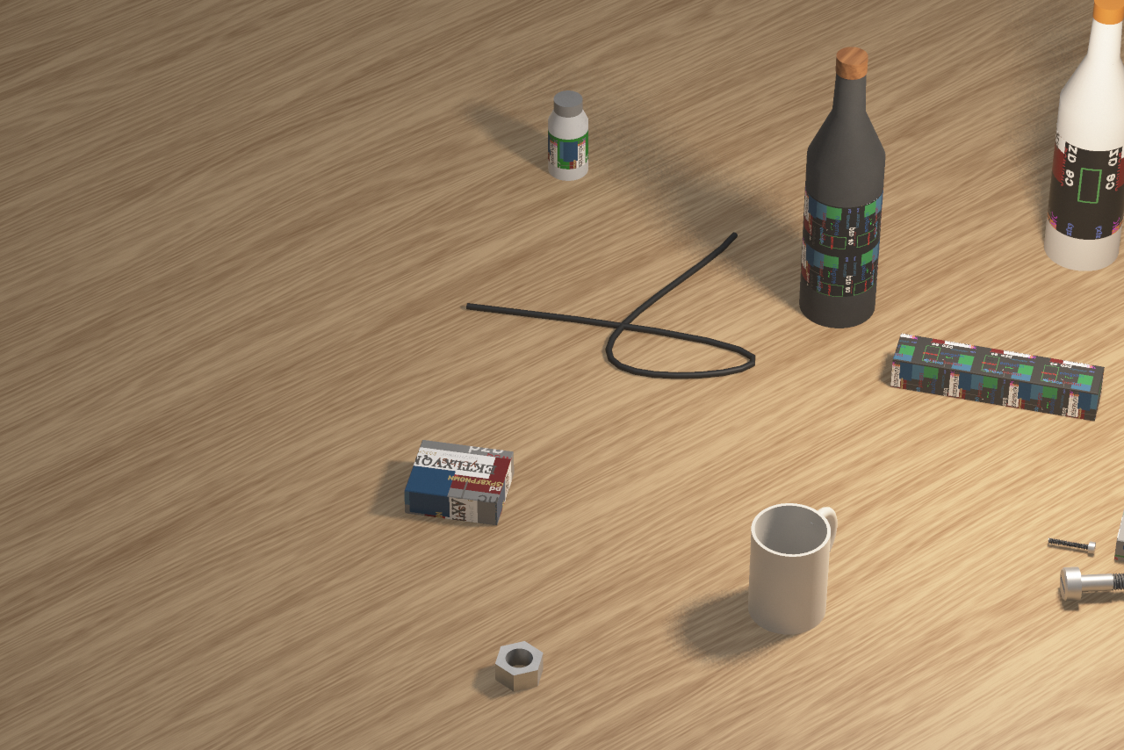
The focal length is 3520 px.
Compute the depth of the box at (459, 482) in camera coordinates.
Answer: 10.7 feet
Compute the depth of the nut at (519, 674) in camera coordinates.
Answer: 10.2 feet
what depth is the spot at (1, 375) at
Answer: 11.3 feet
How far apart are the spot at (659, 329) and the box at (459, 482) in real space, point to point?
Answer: 1.0 feet
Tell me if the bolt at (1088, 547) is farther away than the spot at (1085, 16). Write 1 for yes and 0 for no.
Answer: 0
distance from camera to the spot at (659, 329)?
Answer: 11.4 feet
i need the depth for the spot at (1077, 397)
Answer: 11.1 feet
